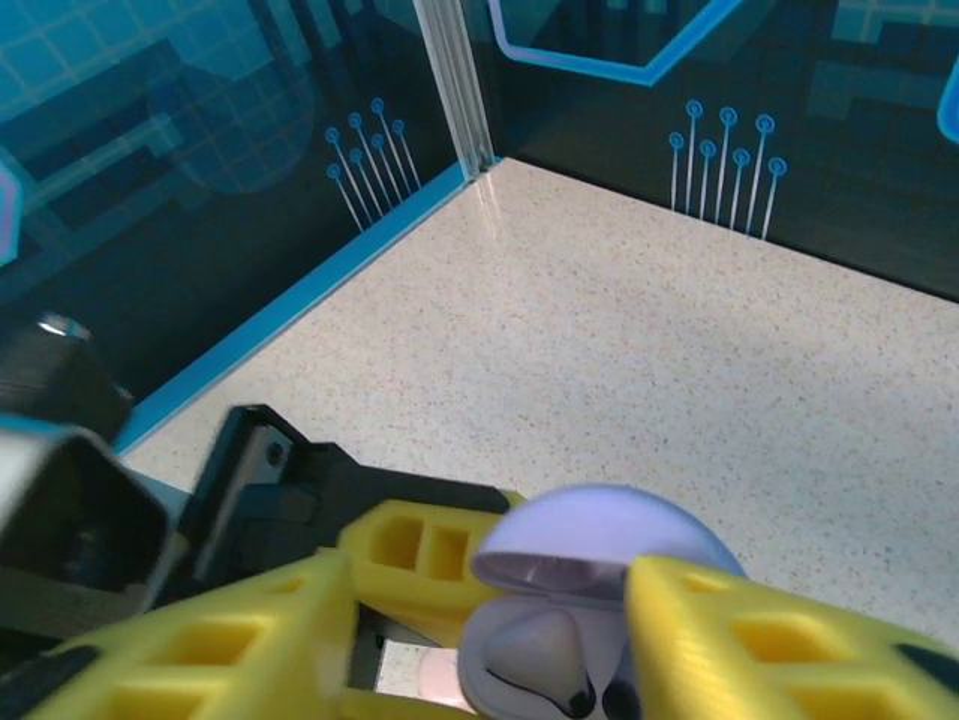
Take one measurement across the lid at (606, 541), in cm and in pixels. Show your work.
Physical span ≈ 3.8 cm
Endpoints: (489, 534), (728, 550)
Apparent span = sqrt((728 - 489)^2 + (550 - 534)^2) = 240 px
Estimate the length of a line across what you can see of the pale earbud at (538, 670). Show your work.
Physical span ≈ 1.4 cm
Endpoints: (504, 681), (583, 658)
Apparent span = sqrt((583 - 504)^2 + (681 - 658)^2) = 82 px
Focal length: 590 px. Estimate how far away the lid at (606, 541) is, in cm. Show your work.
Depth = focal length * physical span / apparent span = 590 * 3.8 / 240 = 9.3 cm
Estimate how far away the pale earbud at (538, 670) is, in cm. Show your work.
Depth = focal length * physical span / apparent span = 590 * 1.4 / 82 = 10.1 cm
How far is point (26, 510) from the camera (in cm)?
6.8
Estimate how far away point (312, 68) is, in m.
0.661
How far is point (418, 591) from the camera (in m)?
0.110
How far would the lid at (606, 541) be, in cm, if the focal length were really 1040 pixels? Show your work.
Depth = focal length * physical span / apparent span = 1040 * 3.8 / 240 = 16.5 cm
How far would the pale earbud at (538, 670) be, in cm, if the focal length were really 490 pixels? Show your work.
Depth = focal length * physical span / apparent span = 490 * 1.4 / 82 = 8.4 cm
